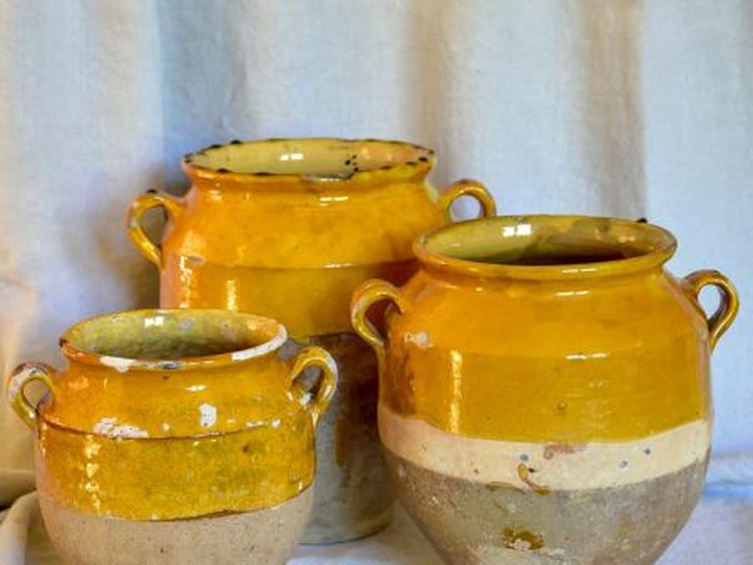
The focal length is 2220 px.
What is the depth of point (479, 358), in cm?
160.3
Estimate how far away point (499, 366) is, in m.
1.598
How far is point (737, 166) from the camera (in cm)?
194.2
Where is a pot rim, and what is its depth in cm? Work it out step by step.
Pixel: (551, 268)
Edges: (414, 251), (675, 248)
Span in pixels = √((675 − 414)² + (251 − 248)²) = 261 px
Actual span ≈ 19.1 cm
Distance = focal length × actual span ÷ span in pixels = 2220 × 19.1 ÷ 261 = 162.5 cm
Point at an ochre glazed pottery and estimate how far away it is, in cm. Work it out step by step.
Pixel: (307, 273)
Edges: (273, 142), (370, 530)
Span in pixels = √((370 − 273)² + (530 − 142)²) = 400 px
Actual span ≈ 31.8 cm
Distance = focal length × actual span ÷ span in pixels = 2220 × 31.8 ÷ 400 = 176.5 cm
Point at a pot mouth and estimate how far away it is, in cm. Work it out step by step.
Pixel: (544, 246)
Edges: (414, 249), (675, 246)
Span in pixels = √((675 − 414)² + (249 − 246)²) = 261 px
Actual span ≈ 20.4 cm
Distance = focal length × actual span ÷ span in pixels = 2220 × 20.4 ÷ 261 = 173.5 cm
